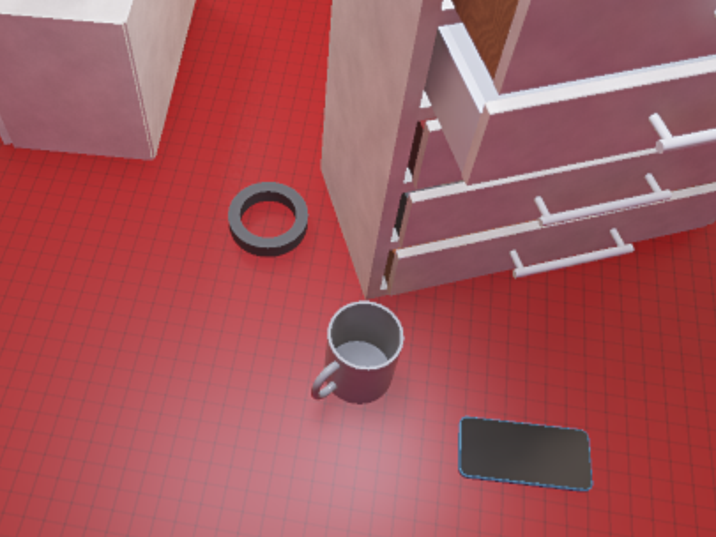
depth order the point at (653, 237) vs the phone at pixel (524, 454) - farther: The point at (653, 237)
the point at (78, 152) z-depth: 111.5 centimetres
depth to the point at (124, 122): 105.3 centimetres
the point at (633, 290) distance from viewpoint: 107.4 centimetres
